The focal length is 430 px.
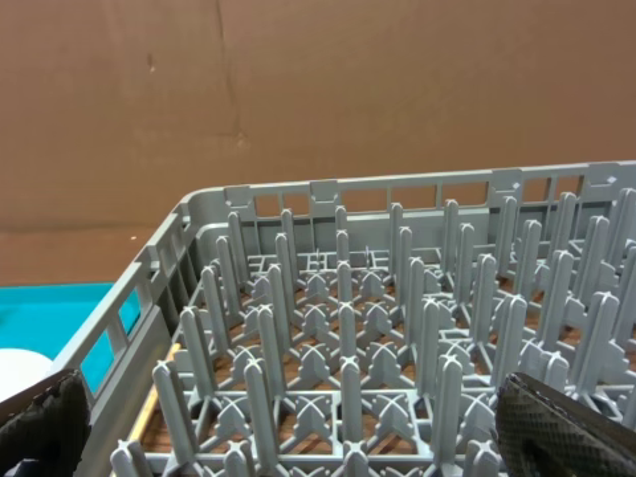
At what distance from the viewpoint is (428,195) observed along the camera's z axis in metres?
0.478

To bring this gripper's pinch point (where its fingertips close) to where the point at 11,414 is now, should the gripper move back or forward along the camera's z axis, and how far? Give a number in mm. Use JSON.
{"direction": "back", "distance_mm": 26}

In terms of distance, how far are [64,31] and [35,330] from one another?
0.385m

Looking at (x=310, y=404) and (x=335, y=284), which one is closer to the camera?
(x=310, y=404)

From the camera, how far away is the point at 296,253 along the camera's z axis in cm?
46.8

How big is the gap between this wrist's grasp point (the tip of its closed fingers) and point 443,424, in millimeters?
181

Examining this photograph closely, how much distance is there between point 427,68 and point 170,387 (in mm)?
473

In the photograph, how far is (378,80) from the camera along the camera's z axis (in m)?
0.548

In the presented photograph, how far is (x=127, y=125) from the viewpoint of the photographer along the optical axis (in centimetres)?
58.7

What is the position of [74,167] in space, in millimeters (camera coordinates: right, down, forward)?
(-366, -107, 620)

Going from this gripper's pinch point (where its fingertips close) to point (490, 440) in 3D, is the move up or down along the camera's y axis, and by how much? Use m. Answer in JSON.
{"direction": "down", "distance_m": 0.089}

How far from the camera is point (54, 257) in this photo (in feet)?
1.896

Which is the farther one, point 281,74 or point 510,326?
point 281,74

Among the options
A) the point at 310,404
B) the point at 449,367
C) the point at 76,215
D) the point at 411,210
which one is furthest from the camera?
the point at 76,215

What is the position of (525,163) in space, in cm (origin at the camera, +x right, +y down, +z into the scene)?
(27.5, -10.0, 58.9)

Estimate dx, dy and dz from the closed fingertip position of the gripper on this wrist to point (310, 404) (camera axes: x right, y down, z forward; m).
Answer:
(0.001, 0.074, 0.186)

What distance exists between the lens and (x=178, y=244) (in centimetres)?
41.7

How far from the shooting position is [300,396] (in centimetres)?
31.0

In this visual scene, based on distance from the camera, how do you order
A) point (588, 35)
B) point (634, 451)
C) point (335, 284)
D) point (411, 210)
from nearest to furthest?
point (634, 451), point (335, 284), point (411, 210), point (588, 35)

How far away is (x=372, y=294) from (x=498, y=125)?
0.304 m

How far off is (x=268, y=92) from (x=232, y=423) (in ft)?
1.373

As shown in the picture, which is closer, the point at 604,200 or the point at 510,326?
the point at 510,326

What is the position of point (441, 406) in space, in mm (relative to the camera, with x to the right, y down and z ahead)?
(67, 91, 238)

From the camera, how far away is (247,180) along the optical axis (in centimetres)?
61.7

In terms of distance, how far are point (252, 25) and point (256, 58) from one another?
39mm

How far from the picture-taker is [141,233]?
62.5 cm

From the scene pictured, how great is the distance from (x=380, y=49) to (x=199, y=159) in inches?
11.18
